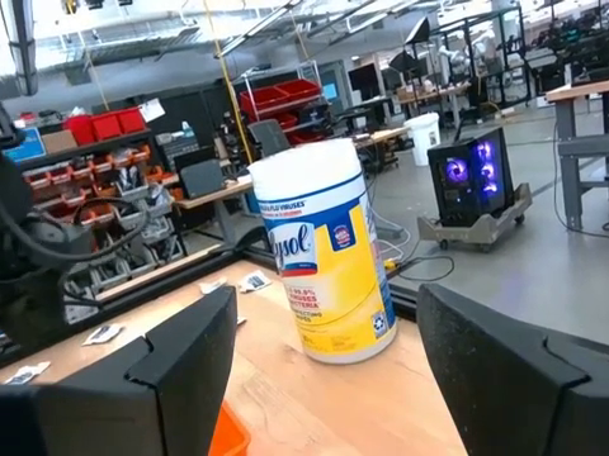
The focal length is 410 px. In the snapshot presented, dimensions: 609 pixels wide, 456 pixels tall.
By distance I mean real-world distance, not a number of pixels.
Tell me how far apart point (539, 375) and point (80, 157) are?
259.7 cm

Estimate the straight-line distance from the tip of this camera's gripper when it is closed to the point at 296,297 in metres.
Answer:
0.310

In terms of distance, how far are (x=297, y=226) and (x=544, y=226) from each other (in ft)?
8.469

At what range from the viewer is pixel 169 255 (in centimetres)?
244.9

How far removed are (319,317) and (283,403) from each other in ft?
0.290

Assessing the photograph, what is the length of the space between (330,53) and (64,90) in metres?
3.225

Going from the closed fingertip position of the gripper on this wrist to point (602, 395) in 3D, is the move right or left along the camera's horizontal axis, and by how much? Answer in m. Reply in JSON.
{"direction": "right", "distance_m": 0.033}

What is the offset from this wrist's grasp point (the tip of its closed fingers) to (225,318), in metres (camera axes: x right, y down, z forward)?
(-0.023, 0.001, -0.021)

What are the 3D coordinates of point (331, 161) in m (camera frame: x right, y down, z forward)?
(0.023, -0.057, 0.356)

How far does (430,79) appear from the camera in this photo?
4.802 meters

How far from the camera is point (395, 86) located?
4.676 metres

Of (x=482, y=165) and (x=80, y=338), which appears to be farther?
(x=482, y=165)

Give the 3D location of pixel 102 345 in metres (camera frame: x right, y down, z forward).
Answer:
(-0.313, 0.181, 0.618)

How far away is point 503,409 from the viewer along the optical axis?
0.237ft

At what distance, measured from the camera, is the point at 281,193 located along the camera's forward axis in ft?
1.189

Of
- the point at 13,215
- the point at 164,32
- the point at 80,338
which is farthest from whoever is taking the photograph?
the point at 164,32

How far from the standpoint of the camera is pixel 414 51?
4.777 meters

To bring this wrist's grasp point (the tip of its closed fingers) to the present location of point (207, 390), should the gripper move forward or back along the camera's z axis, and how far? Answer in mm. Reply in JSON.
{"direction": "back", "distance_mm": 30}

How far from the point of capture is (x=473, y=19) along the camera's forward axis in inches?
187.01

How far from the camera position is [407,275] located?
2.371 metres

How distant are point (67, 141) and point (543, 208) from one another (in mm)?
2940

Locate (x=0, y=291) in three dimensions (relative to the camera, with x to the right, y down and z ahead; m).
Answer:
(-0.285, 0.060, 0.370)

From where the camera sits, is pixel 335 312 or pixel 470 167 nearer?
pixel 335 312

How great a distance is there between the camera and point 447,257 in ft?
8.100

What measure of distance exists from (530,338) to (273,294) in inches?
22.72

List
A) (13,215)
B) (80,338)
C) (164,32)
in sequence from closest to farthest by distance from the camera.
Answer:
(13,215)
(80,338)
(164,32)

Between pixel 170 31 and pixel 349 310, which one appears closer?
pixel 349 310
